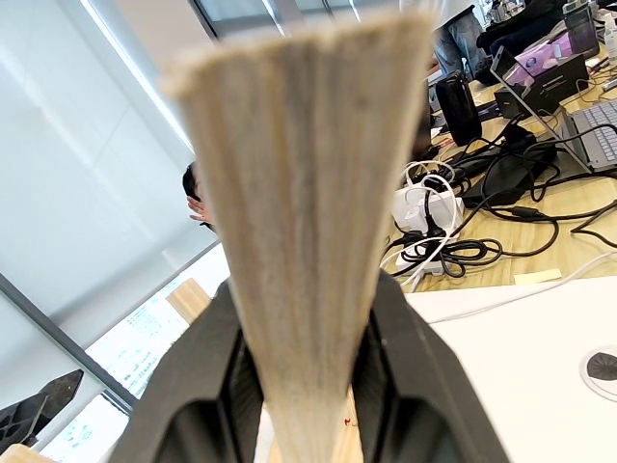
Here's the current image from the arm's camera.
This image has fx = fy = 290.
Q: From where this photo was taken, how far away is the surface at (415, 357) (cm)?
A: 6.1 cm
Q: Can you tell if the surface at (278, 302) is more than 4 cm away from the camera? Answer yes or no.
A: yes
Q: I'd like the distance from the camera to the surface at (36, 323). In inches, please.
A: 46.0 in
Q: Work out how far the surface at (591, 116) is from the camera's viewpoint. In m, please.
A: 0.624 m
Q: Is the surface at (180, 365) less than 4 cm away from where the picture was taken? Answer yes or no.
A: no
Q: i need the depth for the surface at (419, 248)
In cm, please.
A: 50.9 cm
